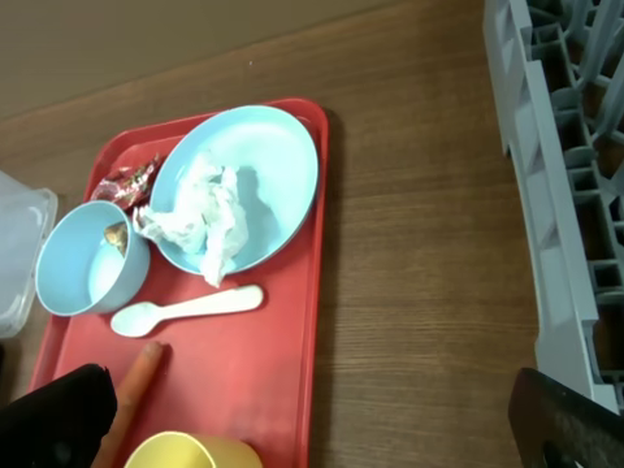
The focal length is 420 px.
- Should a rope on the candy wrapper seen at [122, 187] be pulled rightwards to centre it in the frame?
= yes
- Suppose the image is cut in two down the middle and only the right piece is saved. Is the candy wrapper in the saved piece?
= no
